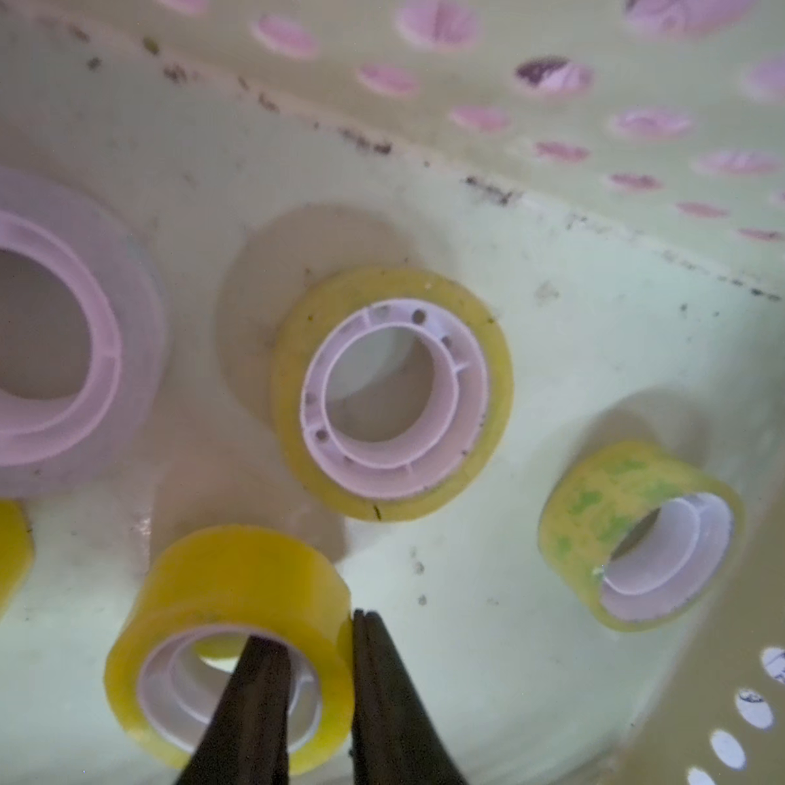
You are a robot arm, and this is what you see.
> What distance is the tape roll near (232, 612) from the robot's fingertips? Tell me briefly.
The tape roll near (232, 612) lies roughly 3.4 cm from the fingertips.
